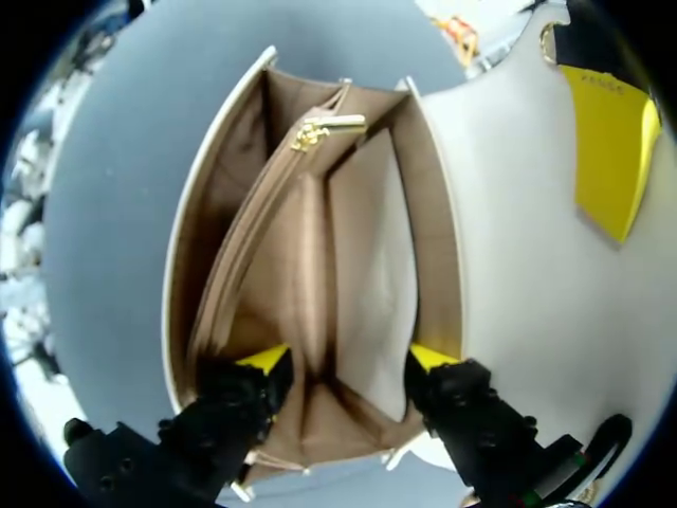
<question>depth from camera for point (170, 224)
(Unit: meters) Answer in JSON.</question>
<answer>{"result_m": 0.135}</answer>
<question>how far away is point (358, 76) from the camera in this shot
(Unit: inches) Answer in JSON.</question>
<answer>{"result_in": 8.0}</answer>
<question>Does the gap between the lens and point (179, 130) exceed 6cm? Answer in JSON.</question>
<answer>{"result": true}</answer>
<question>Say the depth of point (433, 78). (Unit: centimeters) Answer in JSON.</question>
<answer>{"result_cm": 26.0}</answer>
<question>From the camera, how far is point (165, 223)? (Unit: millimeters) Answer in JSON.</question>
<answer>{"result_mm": 133}</answer>
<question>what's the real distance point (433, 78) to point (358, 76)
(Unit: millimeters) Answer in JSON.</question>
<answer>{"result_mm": 161}</answer>
